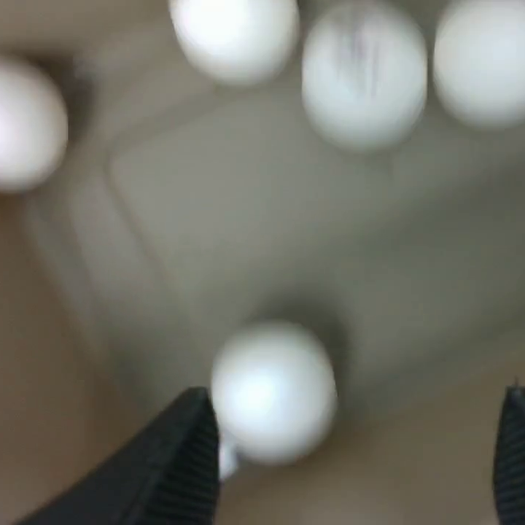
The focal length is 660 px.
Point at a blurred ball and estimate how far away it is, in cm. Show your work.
Pixel: (275, 389)
Endpoints: (260, 323), (288, 464)
Apparent span = sqrt((288 - 260)^2 + (464 - 323)^2) = 144 px
True span ≈ 4.4 cm
Distance from the camera = focal length * true span / apparent span = 660 * 4.4 / 144 = 20.2 cm
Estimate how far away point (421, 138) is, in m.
0.224
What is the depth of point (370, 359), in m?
0.222
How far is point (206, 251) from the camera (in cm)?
21.8
